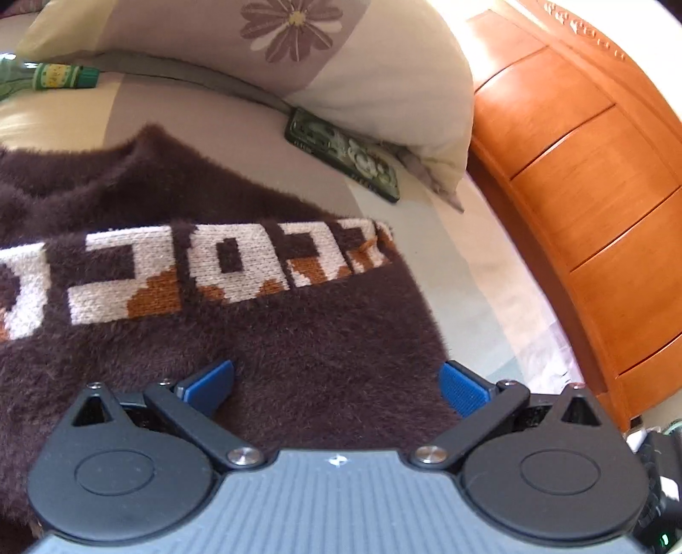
Of the spot at pixel x=236, y=448 and the spot at pixel x=486, y=321, the shallower in depth is the spot at pixel x=236, y=448.
The spot at pixel x=526, y=404 and the spot at pixel x=324, y=118 sit about 37.2cm from each other.
From the camera's viewpoint, the farther of the spot at pixel x=255, y=215 and the spot at pixel x=324, y=118 is the spot at pixel x=324, y=118.
Of the spot at pixel x=526, y=404 and the spot at pixel x=124, y=354, the camera is farther from the spot at pixel x=124, y=354.
Relative to the camera, the spot at pixel x=446, y=64 sits at a depth of 34.9cm.
The segment joining the spot at pixel x=236, y=448 and the spot at pixel x=124, y=354 has a length of 8.4cm.
